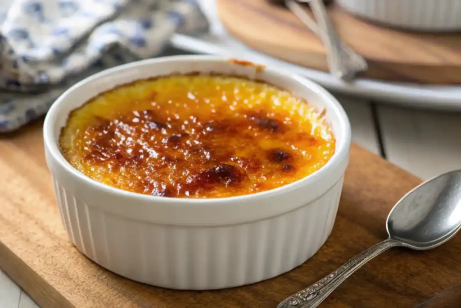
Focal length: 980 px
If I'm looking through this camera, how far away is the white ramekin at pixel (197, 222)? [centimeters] about 29.5 cm
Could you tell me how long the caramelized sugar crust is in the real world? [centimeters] about 9.5 cm
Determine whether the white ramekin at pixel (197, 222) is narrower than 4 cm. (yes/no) no
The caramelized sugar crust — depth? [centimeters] about 34.0 cm
